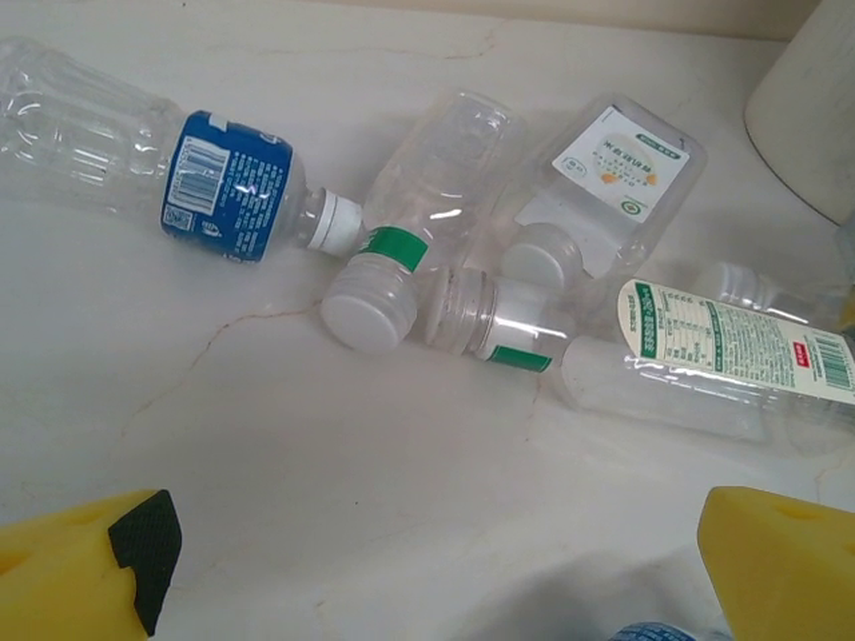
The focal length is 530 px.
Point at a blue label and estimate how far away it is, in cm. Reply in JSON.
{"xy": [227, 187], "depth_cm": 22.2}
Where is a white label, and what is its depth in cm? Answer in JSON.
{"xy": [621, 160], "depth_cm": 30.8}
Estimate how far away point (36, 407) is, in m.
0.206
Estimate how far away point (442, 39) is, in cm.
42.6
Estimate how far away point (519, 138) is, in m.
0.293
